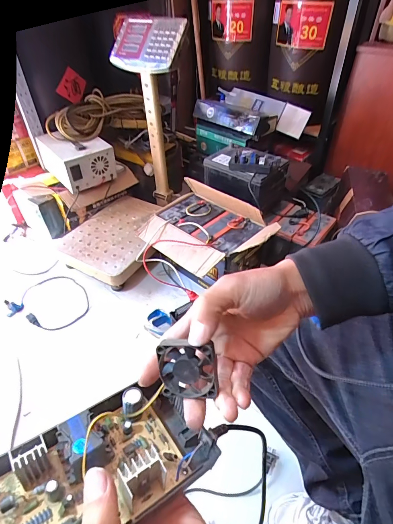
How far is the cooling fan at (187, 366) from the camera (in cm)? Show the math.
Edges: (159, 369), (217, 369)
Real span ~ 5.0 cm
Apparent span = 217 - 159 = 58 px
Focal length ~ 320 px
Depth = focal length * real span / apparent span = 320 * 5.0 / 58 = 27.6 cm
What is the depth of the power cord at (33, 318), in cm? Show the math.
Edges: (9, 317), (78, 283)
Real span ~ 25.6 cm
Apparent span = sqrt((78 - 9)**2 + (317 - 283)**2) = 77 px
Depth = focal length * real span / apparent span = 320 * 25.6 / 77 = 106.4 cm
